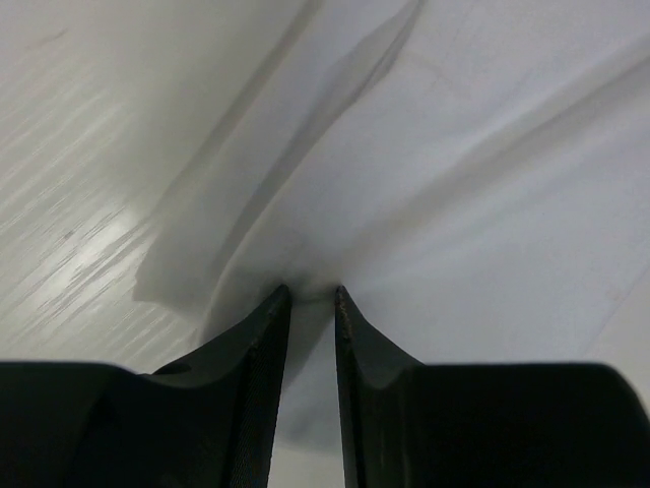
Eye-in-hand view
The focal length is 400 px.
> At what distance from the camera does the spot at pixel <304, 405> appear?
167 mm
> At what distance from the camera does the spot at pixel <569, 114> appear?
164 mm
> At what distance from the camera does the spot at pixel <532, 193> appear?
170 mm
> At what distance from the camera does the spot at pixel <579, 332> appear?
203 mm
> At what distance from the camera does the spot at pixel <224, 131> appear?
130 mm
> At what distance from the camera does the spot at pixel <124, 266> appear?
134 mm
